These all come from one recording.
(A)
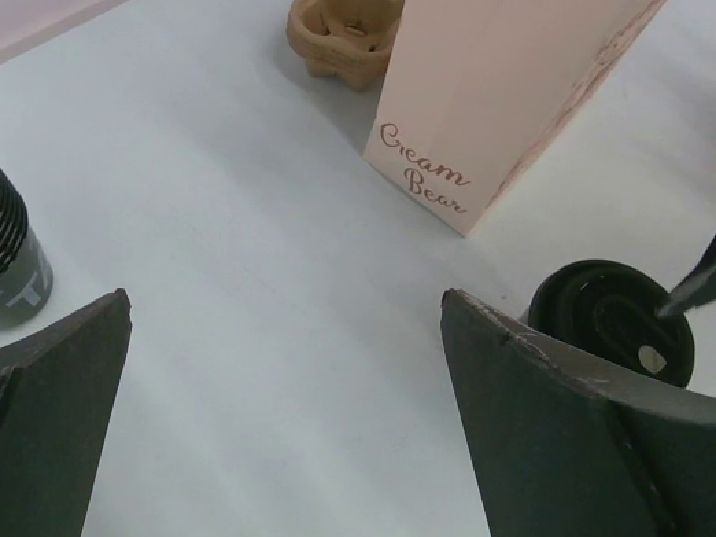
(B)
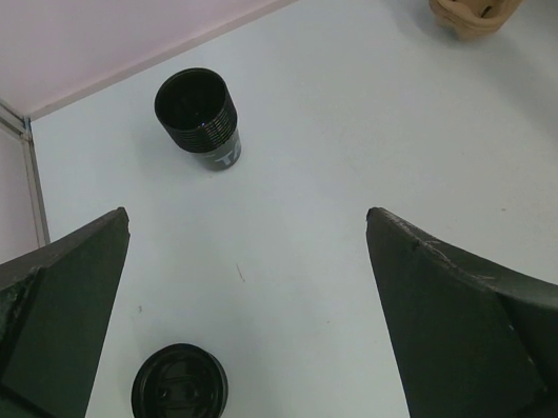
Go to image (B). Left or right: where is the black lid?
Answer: left
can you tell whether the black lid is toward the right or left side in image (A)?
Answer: right
